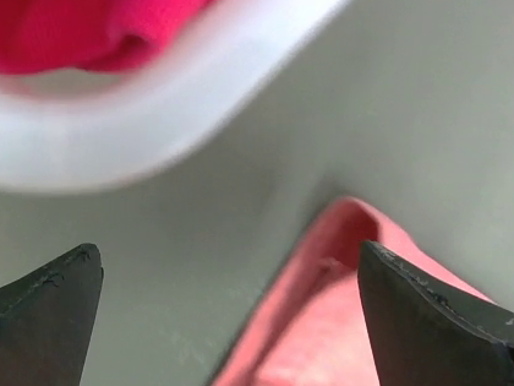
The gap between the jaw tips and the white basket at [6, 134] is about 4 inches.
